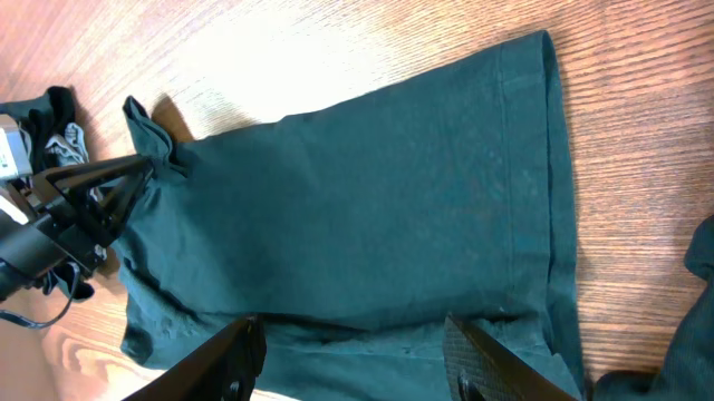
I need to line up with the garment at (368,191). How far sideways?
The left-right offset of the garment at (368,191) with respect to the end effector is 0.010 m right.
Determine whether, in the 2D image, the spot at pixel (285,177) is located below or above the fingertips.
In the 2D image, the spot at pixel (285,177) is above the fingertips.
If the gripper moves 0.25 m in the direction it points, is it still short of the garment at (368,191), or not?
No.
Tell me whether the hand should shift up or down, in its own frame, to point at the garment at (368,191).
In the gripper's frame, pointing straight at the garment at (368,191) requires the gripper to move down.
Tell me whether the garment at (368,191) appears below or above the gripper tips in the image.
In the image, the garment at (368,191) is above the gripper tips.
